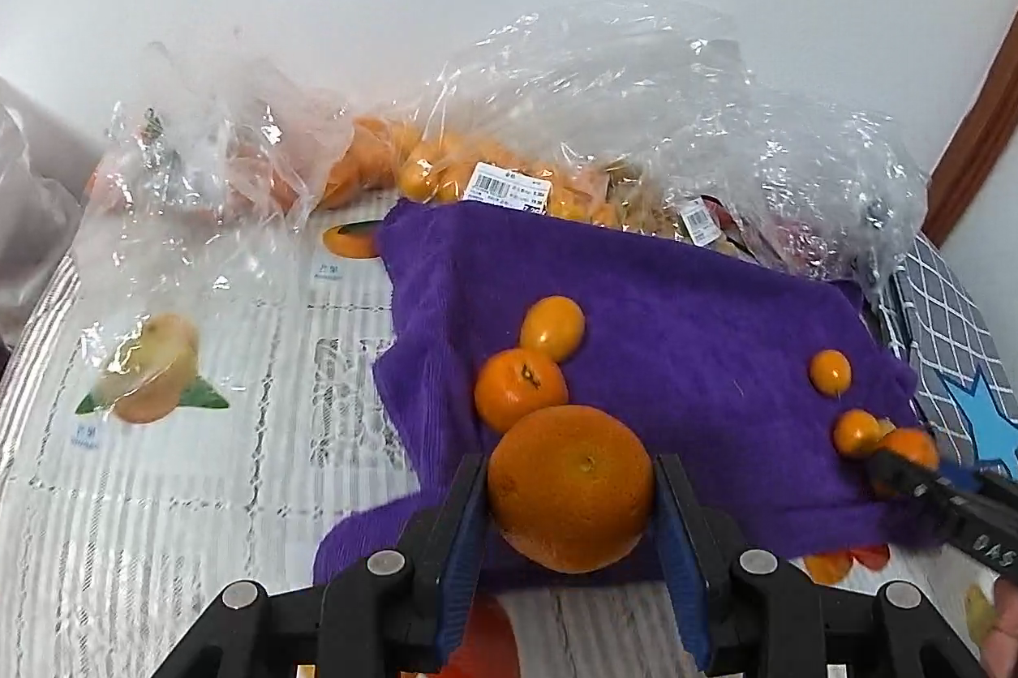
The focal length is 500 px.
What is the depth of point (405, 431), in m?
0.202
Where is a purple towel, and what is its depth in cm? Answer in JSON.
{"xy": [697, 346], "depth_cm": 32.6}
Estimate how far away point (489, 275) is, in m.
0.291
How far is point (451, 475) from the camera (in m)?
0.175
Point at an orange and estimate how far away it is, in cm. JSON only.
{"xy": [571, 482], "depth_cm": 10.1}
